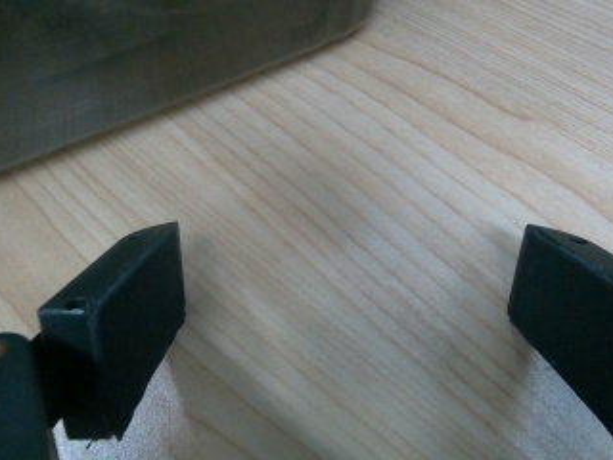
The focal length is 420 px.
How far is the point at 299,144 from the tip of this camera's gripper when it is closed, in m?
0.036

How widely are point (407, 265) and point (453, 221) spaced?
0.019 m

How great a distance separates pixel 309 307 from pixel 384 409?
1.10 inches

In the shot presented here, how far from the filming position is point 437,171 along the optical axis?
120 mm

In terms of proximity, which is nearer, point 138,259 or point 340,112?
point 138,259

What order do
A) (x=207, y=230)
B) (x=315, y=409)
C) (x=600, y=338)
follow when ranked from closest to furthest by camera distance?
(x=600, y=338) → (x=315, y=409) → (x=207, y=230)

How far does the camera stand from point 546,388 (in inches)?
3.64

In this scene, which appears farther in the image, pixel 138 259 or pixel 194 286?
pixel 194 286

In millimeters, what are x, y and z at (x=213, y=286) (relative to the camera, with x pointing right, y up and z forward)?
(-23, -14, 104)

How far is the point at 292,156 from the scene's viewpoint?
4.82 inches

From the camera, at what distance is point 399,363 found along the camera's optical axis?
95 millimetres

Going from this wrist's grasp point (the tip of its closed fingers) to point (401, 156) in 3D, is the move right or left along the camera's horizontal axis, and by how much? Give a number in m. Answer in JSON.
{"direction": "right", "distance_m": 0.019}

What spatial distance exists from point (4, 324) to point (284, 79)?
10.4 centimetres

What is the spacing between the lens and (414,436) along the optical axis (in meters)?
0.088

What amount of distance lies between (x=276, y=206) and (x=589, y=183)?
0.291ft

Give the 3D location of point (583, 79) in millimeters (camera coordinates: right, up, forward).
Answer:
(91, 50, 137)

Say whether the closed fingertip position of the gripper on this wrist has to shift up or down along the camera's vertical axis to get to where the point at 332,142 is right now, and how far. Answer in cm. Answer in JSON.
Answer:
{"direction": "up", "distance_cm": 3.2}

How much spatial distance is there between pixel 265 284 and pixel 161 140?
0.056 m

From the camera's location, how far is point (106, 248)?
0.357 ft

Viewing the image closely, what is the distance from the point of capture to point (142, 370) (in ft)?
0.233

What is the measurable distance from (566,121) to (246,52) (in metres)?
0.102

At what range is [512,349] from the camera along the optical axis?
0.096 m

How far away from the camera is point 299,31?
137mm

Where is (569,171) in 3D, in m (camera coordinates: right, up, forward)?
(0.076, 0.017, 0.120)

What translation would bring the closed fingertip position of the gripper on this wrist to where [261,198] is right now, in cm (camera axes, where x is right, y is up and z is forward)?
(-2.1, 1.5, 0.3)

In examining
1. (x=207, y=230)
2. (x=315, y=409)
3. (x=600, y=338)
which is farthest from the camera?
(x=207, y=230)

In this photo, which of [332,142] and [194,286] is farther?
[332,142]
